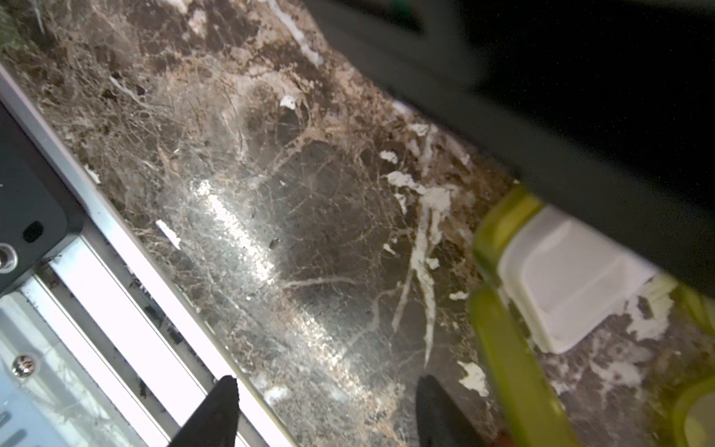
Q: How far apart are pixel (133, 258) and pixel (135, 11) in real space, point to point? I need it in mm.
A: Looks like 104 mm.
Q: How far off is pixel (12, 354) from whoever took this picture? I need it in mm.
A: About 136 mm from the camera.
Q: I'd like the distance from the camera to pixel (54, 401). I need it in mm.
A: Roughly 141 mm.
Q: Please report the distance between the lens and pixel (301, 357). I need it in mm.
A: It's roughly 154 mm from the lens.
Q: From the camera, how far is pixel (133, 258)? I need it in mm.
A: I'd say 141 mm.
